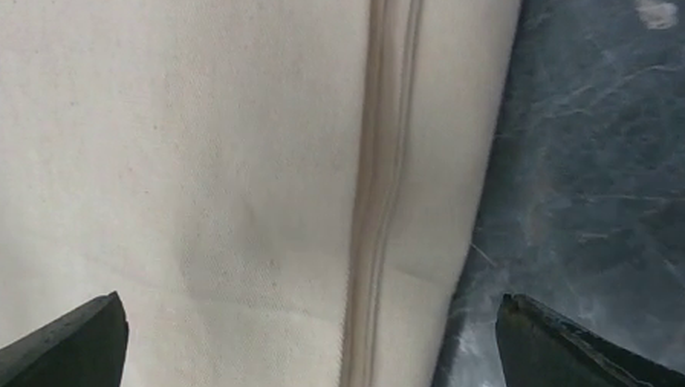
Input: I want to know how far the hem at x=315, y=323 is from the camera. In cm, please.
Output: approximately 17.3 cm
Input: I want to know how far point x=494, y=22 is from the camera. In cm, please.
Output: approximately 16.0 cm
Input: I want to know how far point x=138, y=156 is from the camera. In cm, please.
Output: approximately 18.4 cm
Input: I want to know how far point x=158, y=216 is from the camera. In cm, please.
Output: approximately 18.3 cm
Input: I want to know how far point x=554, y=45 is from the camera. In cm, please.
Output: approximately 16.7 cm
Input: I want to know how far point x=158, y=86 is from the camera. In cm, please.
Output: approximately 17.9 cm
